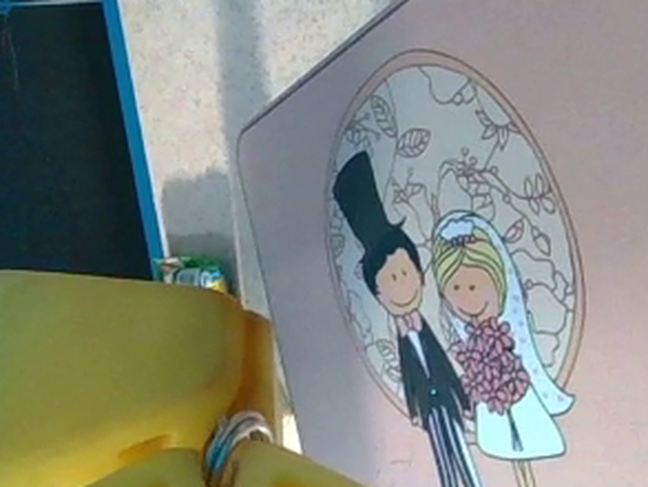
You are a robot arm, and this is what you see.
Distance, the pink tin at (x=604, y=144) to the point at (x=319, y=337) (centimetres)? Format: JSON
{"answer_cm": 15.7}
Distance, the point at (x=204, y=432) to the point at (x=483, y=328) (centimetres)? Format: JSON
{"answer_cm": 16.4}
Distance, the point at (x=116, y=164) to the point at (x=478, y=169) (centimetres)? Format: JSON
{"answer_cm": 60.3}
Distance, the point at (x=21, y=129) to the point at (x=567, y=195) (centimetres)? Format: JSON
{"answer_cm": 63.7}
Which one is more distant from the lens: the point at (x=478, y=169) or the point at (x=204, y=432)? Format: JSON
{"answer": "point at (x=478, y=169)"}
